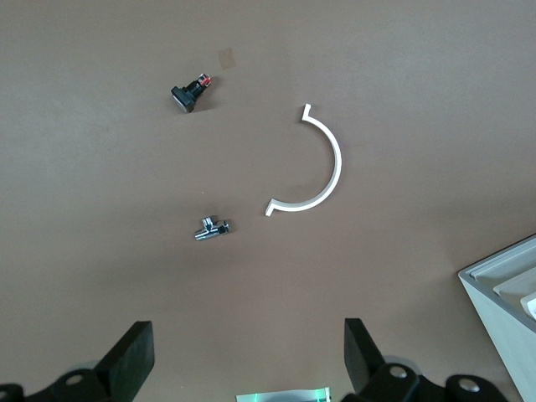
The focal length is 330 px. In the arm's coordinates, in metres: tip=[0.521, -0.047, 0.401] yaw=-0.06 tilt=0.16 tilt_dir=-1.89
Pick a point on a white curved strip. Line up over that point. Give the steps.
White curved strip: pixel (276, 204)
Where the gripper would land: (274, 184)
Error right in the picture ≈ 0.005 m
Error up in the picture ≈ -0.031 m
Picture right, in the arm's axes = (cos(yaw), sin(yaw)) = (cos(-0.06), sin(-0.06)) = (0.998, -0.060)
Picture up, in the arm's axes = (-sin(yaw), cos(yaw)) = (0.060, 0.998)
Move = error right × picture right + error up × picture up = 0.005 × (0.998, -0.060) + (-0.031) × (0.060, 0.998) = (0.003, -0.031) m
New position = tip + move = (0.521, -0.047) + (0.003, -0.031) = (0.524, -0.078) m
Distance to move = √(0.003² + (-0.031)²) = 0.031 m
Lined up to begin with (within 0.02 m)? 0.031 ≥ 0.02, so no
